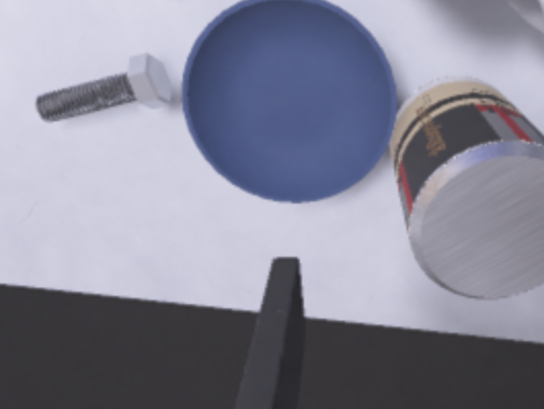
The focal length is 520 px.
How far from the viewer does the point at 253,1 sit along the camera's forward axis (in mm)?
250

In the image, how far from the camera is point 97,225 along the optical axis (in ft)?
1.15

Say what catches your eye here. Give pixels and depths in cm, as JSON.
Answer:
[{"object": "bolt", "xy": [111, 91], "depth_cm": 28.8}, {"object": "can", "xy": [485, 192], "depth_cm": 18.8}, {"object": "bowl", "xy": [288, 97], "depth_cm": 29.0}]

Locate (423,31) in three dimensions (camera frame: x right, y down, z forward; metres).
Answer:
(0.082, -0.093, 0.268)

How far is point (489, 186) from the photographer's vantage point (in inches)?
7.36

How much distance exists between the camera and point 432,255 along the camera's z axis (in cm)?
20.4

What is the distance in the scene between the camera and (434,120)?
0.23m

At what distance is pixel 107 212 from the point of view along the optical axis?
0.34m

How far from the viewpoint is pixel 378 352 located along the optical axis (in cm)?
158.2

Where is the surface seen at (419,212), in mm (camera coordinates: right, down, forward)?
(59, 3, 198)

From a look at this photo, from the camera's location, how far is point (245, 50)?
0.28m
